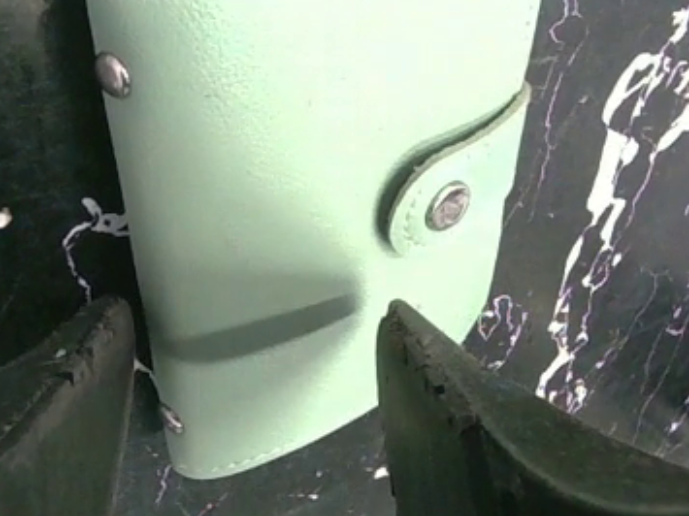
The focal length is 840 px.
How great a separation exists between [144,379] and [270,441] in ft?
0.090

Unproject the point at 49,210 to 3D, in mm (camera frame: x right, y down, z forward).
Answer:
(-46, -7, 127)

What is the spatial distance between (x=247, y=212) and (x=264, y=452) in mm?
61

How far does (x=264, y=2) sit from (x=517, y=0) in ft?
0.168

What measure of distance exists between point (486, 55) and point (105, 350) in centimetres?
7.7

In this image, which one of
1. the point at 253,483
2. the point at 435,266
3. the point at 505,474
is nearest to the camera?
the point at 505,474

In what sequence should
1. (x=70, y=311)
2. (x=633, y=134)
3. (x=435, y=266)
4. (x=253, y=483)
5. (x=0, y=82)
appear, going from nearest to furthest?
1. (x=0, y=82)
2. (x=70, y=311)
3. (x=435, y=266)
4. (x=253, y=483)
5. (x=633, y=134)

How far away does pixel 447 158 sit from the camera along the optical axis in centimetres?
14.3

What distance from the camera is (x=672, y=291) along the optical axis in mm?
314

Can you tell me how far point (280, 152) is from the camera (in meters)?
0.123

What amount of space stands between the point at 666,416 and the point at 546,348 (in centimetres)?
14.6

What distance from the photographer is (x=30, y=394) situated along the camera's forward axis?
9.2 cm

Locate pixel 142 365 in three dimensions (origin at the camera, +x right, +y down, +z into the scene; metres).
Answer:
(-0.039, 0.021, 0.160)

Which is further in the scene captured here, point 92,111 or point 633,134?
point 633,134

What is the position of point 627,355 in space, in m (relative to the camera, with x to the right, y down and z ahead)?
(0.102, 0.035, 0.318)

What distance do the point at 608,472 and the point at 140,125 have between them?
0.075 m

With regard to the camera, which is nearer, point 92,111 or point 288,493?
point 92,111

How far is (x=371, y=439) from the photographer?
0.759ft

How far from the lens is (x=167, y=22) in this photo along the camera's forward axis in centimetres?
10.3

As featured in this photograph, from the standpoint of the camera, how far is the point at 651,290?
0.298 m

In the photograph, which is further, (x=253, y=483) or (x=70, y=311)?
(x=253, y=483)

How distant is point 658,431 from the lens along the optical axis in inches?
15.43

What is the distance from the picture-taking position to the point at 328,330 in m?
0.156
